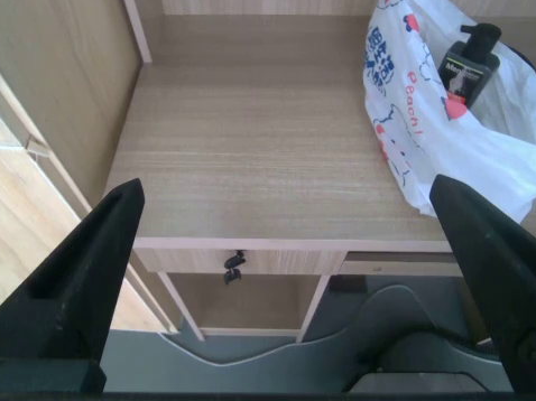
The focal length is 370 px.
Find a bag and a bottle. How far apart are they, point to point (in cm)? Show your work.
Bag: at (504, 148), depth ≈ 35.0 cm
Bottle: at (469, 64), depth ≈ 45.6 cm
Offset in the image plane ≈ 12.5 cm
Depth offset = 45.6 - 35.0 = 10.6 cm
Straight-line distance = sqrt(offset in the image plane^2 + depth offset^2) = sqrt(12.5^2 + 10.6^2) = 16.4 cm
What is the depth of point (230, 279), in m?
0.496
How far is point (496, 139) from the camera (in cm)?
34.9
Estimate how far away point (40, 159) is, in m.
0.391
